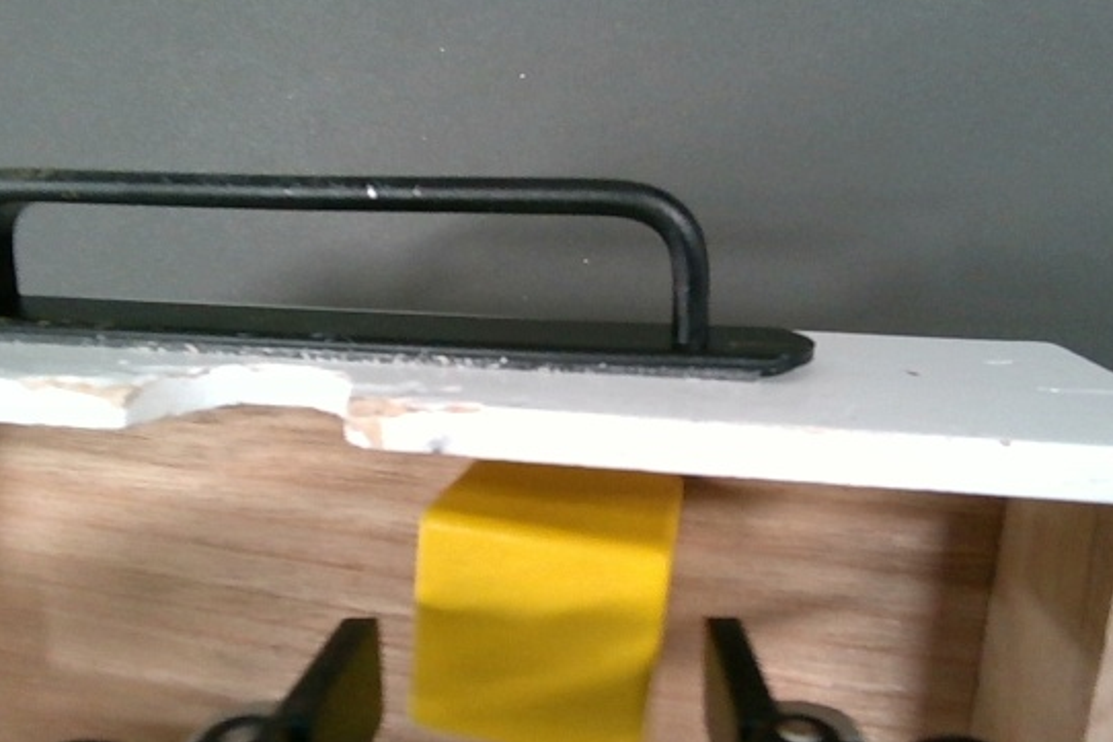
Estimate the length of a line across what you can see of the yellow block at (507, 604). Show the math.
Real span: about 4.7 cm
Opposite edges: (416, 592), (664, 626)
Span in the image = sqrt((664 - 416)^2 + (626 - 592)^2) = 250 px
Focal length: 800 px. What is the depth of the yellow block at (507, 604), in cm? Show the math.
Distance = focal length * real span / span in the image = 800 * 4.7 / 250 = 15.0 cm
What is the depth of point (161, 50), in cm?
29.7
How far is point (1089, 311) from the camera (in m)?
0.284
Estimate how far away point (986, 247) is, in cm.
28.2
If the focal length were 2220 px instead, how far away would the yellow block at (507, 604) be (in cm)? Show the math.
Distance = focal length * real span / span in the image = 2220 * 4.7 / 250 = 41.7 cm
